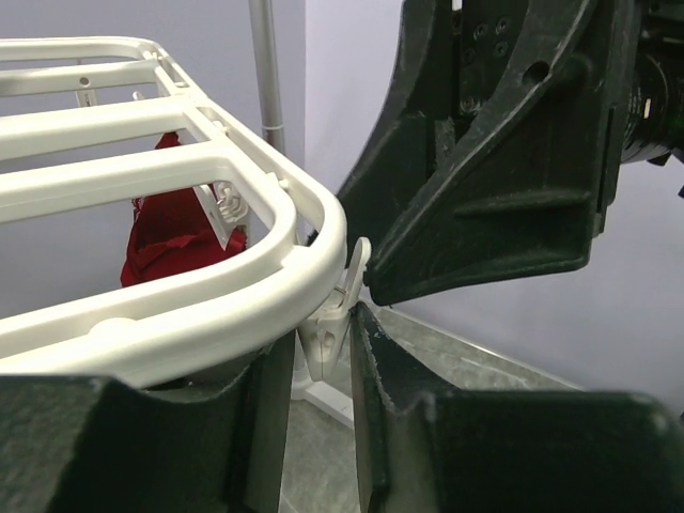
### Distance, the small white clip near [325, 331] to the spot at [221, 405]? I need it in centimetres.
7.5 cm

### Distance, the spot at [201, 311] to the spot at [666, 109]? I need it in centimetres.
20.1 cm

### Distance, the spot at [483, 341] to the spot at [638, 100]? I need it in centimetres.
65.1 cm

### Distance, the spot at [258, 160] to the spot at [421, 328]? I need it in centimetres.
64.2 cm

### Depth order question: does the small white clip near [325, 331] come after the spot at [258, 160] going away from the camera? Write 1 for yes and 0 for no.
0

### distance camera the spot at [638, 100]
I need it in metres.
0.159 m

